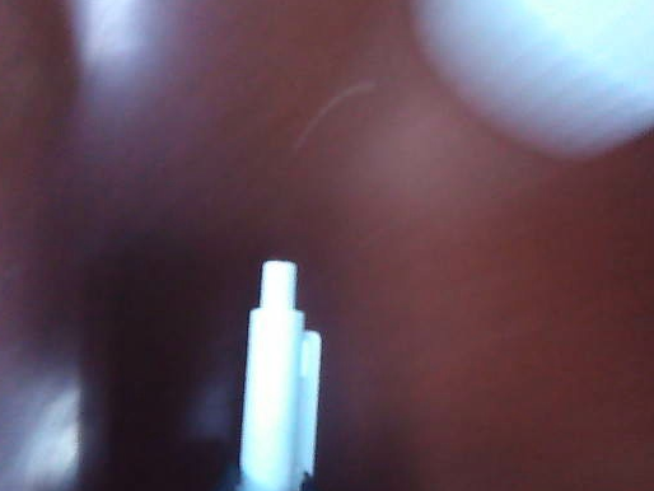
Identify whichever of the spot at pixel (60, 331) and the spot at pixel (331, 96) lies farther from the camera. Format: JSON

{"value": "spot at pixel (331, 96)"}

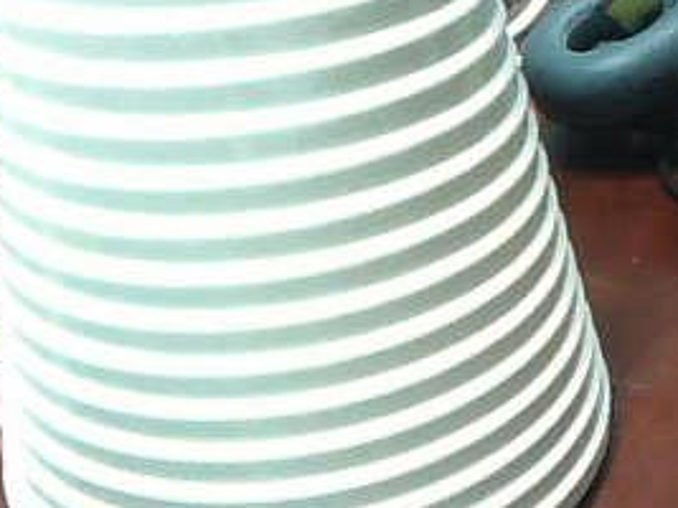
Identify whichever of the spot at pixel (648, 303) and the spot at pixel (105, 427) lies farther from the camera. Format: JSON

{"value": "spot at pixel (648, 303)"}

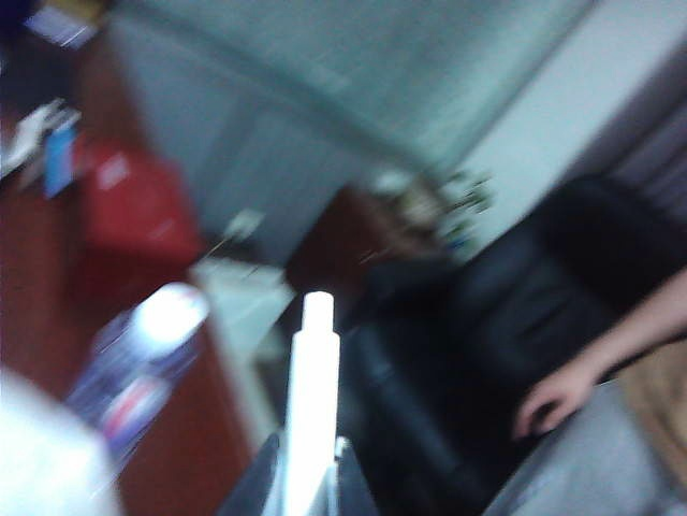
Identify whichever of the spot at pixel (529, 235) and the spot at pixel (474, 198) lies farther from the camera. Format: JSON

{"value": "spot at pixel (474, 198)"}

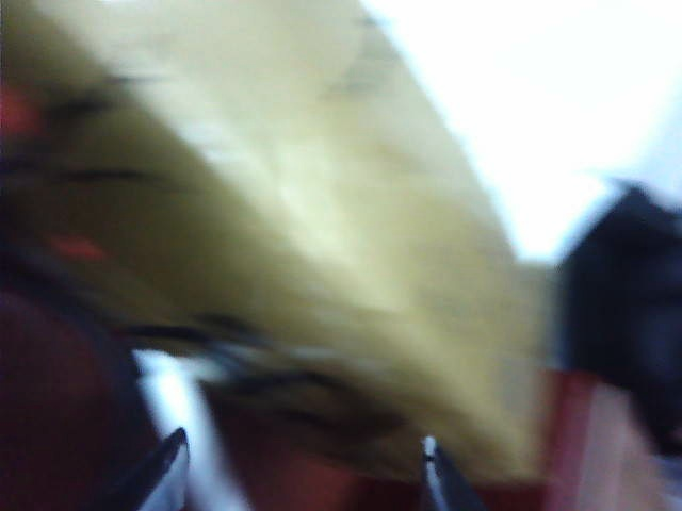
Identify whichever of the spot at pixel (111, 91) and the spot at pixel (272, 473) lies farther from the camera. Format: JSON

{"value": "spot at pixel (272, 473)"}

